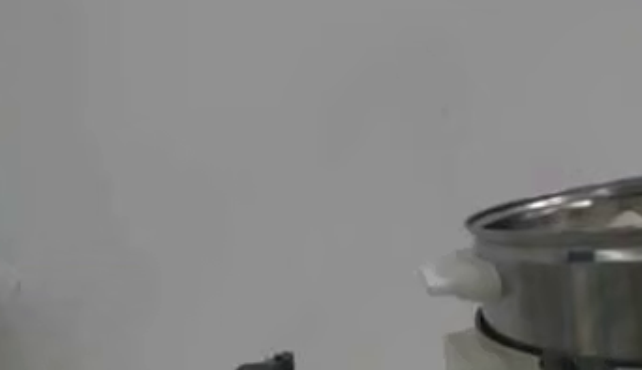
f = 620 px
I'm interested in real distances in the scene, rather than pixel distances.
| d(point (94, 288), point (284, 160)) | 24.1 cm |
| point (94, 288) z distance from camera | 67.3 cm |
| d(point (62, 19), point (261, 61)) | 20.3 cm |
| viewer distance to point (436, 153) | 68.1 cm |
